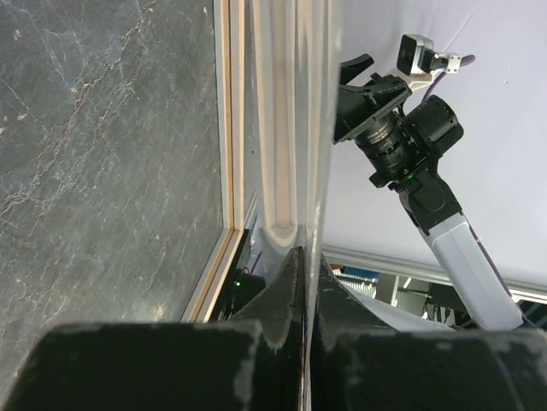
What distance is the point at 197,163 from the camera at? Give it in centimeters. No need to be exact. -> 34 centimeters
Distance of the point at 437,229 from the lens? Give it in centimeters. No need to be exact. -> 46 centimeters
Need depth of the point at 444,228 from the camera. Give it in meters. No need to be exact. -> 0.46 meters
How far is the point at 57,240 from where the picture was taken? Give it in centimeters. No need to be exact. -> 18 centimeters
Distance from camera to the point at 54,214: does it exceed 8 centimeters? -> yes
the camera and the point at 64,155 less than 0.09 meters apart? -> no
